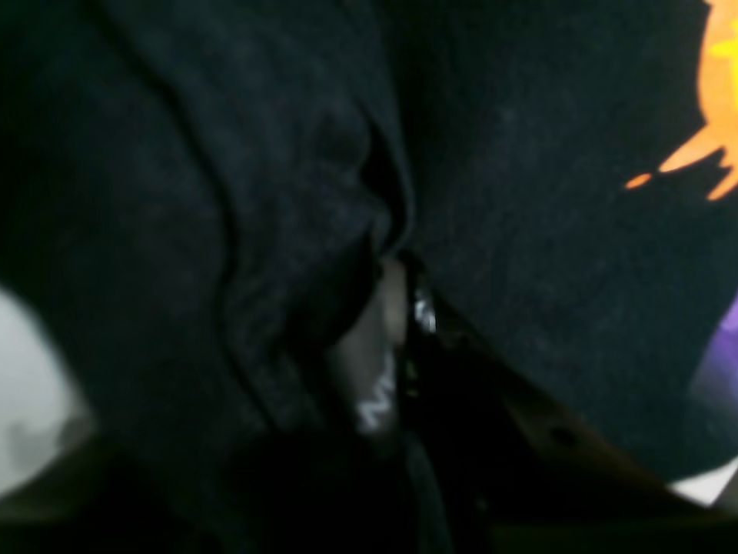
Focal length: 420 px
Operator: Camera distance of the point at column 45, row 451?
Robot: ~86 mm
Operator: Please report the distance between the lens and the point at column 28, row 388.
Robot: ~82 mm
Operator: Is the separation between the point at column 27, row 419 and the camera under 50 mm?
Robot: no
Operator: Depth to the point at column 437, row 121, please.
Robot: ~110 mm
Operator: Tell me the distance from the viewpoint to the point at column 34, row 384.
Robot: ~82 mm
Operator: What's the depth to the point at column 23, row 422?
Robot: ~85 mm
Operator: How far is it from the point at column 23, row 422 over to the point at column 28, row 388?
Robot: ~9 mm
